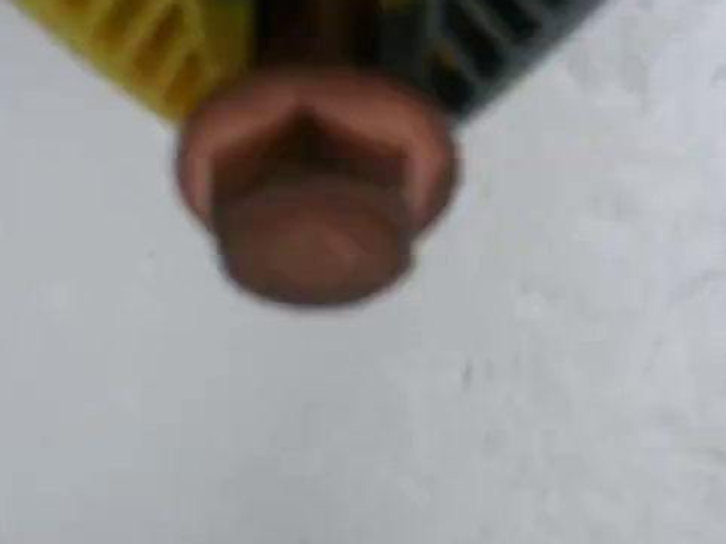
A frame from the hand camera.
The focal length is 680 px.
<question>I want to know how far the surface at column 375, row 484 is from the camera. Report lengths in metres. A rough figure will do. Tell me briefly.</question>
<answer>The distance from the camera to the surface at column 375, row 484 is 0.27m.</answer>
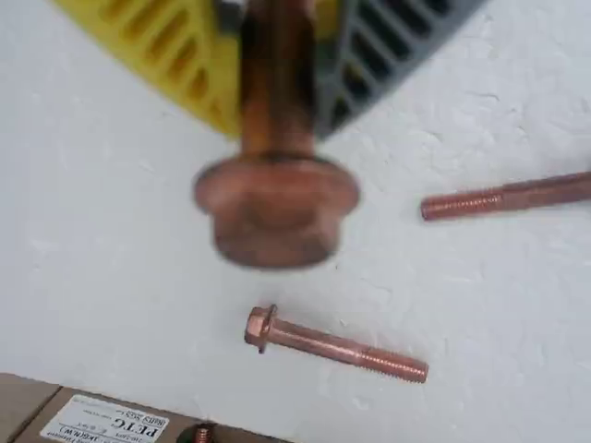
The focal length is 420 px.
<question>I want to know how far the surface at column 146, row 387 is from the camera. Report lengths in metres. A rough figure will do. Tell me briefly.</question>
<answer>The distance from the camera to the surface at column 146, row 387 is 0.24m.</answer>
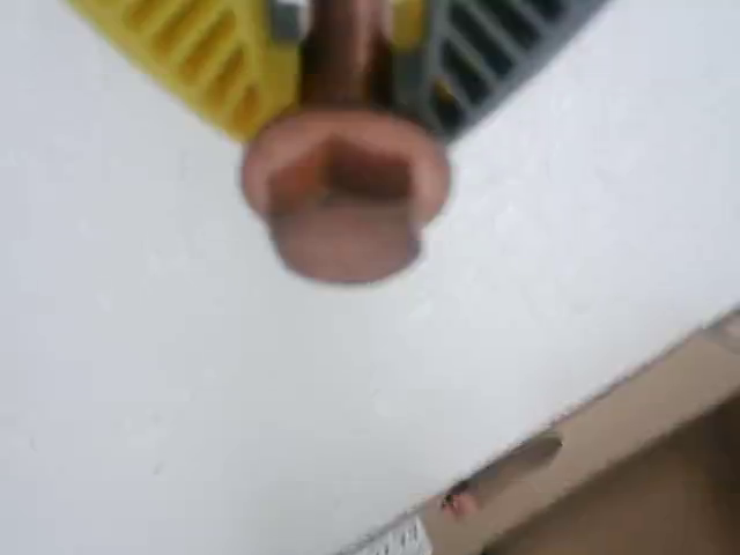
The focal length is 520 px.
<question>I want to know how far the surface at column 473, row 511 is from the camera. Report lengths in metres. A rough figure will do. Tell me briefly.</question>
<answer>The distance from the camera to the surface at column 473, row 511 is 0.31m.</answer>
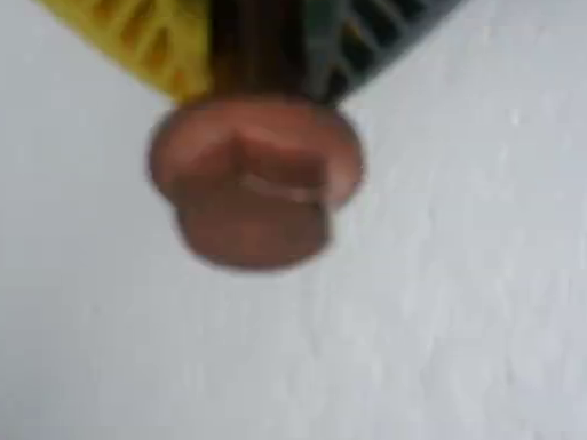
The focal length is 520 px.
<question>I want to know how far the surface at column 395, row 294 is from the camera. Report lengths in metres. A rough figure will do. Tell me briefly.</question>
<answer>The distance from the camera to the surface at column 395, row 294 is 0.29m.</answer>
